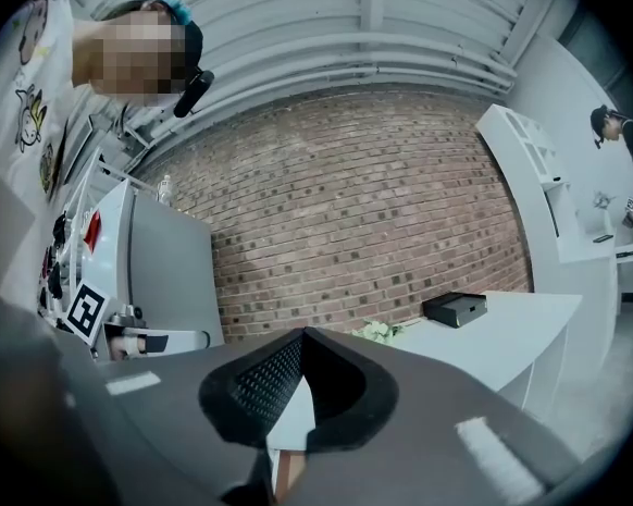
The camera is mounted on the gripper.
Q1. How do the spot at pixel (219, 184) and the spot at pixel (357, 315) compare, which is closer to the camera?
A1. spot at pixel (357, 315)

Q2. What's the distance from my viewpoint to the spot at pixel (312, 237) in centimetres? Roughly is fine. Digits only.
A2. 88

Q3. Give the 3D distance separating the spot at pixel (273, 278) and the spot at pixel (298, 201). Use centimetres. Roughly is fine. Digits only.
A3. 45

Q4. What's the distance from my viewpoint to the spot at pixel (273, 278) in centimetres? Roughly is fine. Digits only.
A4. 87

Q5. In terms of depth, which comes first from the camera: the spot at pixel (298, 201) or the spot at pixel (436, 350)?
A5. spot at pixel (436, 350)

